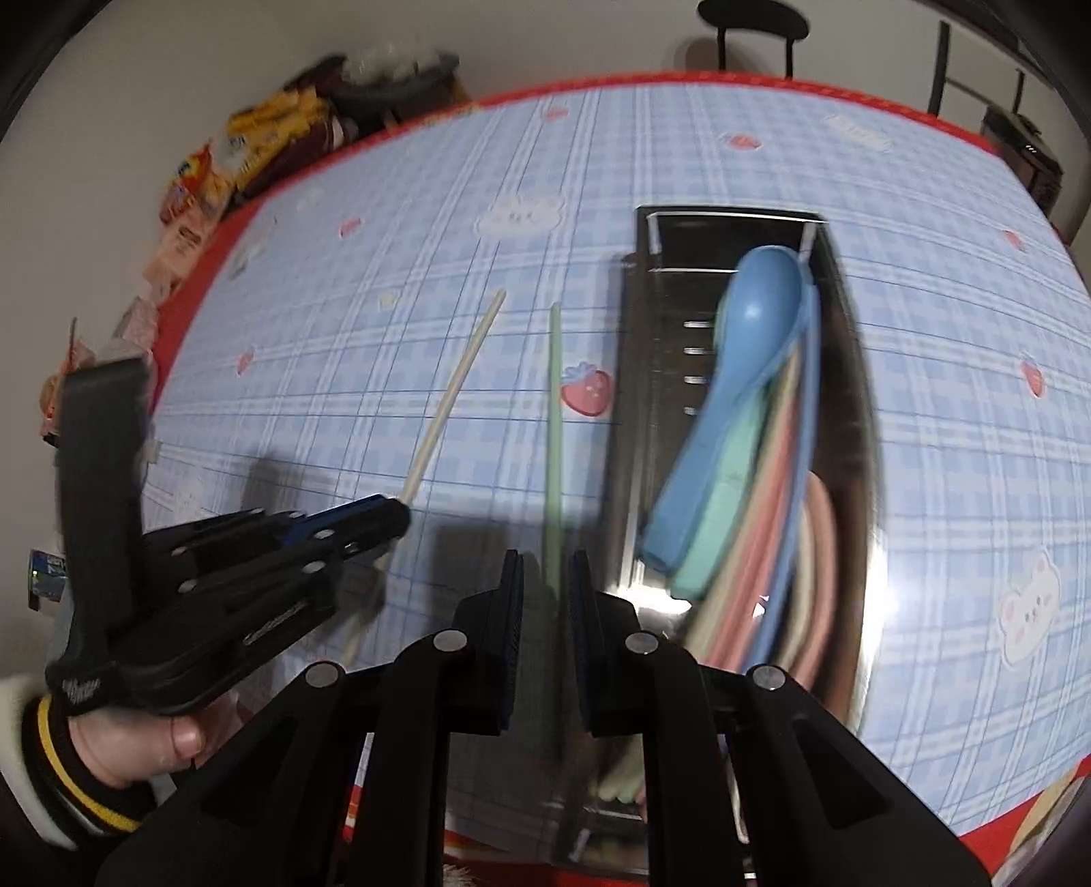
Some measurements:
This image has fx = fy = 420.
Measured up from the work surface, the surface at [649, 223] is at 4 cm.
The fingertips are 5 cm off the work surface.
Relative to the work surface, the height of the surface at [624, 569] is 4 cm.
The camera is 17 cm above the work surface.
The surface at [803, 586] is 2 cm above the work surface.
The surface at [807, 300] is 4 cm above the work surface.
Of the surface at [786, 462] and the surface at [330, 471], the surface at [330, 471] is lower.
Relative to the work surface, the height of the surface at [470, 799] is 0 cm.
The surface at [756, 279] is 3 cm above the work surface.
